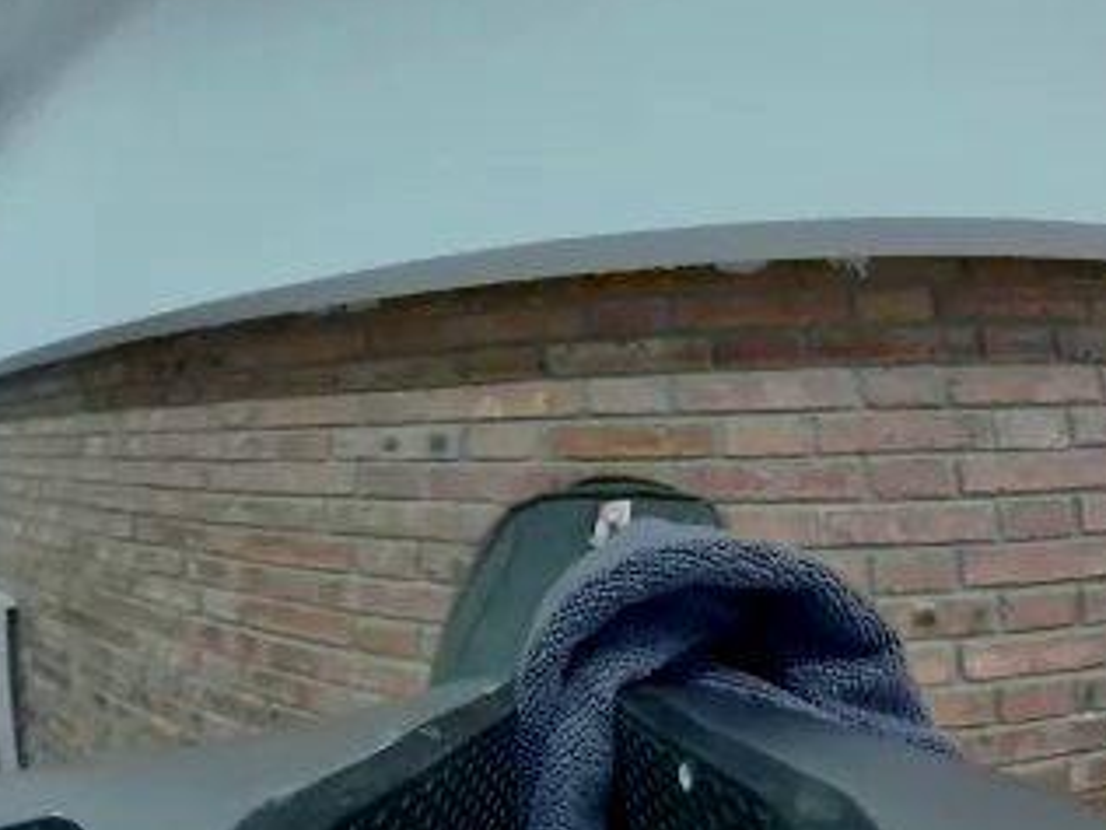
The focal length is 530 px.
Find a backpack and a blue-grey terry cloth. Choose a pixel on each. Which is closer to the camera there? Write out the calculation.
Backpack: at (537, 537), depth ≈ 61.3 cm
Blue-grey terry cloth: at (677, 604), depth ≈ 9.9 cm
Comparison: 9.9 < 61.3
Answer: blue-grey terry cloth
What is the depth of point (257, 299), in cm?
78.2
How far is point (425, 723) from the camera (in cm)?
8.2
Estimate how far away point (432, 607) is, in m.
0.732
